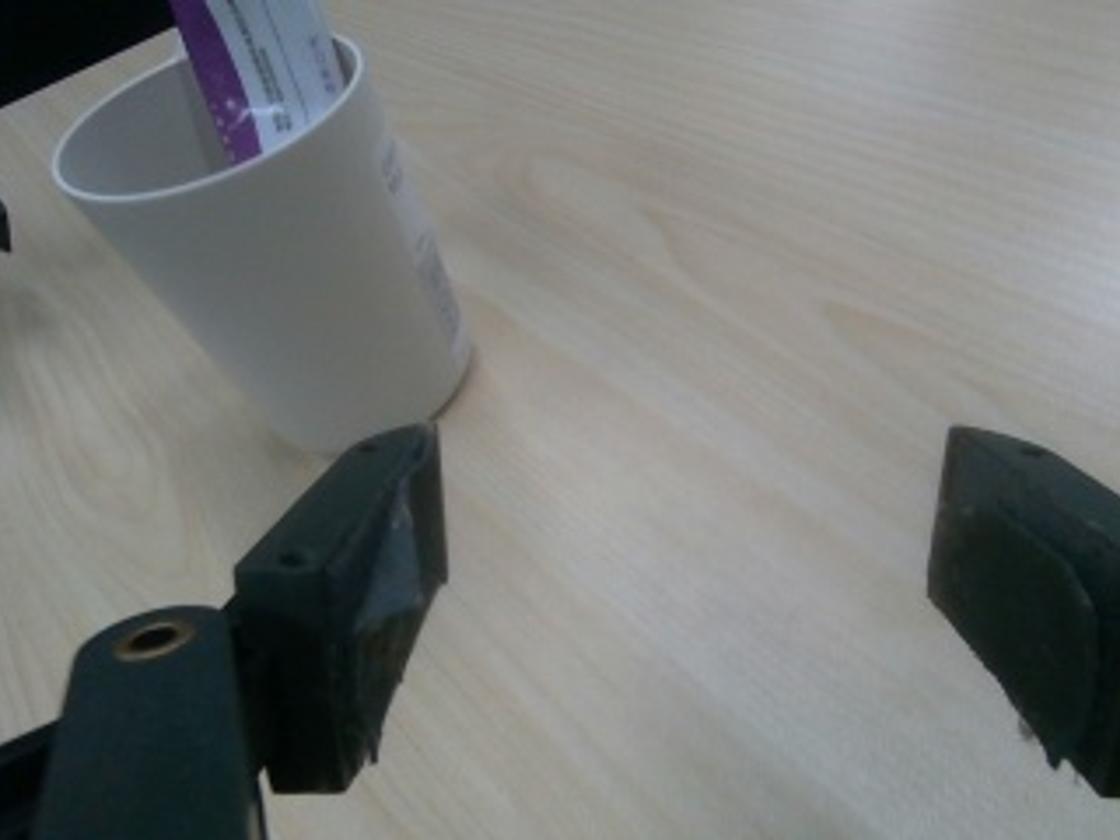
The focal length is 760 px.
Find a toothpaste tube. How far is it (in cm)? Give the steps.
Pixel: (260, 50)
Edges: (202, 83), (327, 39)
Apparent span = √((327 − 202)² + (83 − 39)²) = 133 px
Physical span ≈ 3.3 cm
Distance from the camera = focal length × physical span / apparent span = 760 × 3.3 / 133 = 18.9 cm
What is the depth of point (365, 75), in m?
0.182
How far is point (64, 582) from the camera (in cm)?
22.3
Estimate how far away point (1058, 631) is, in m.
0.075
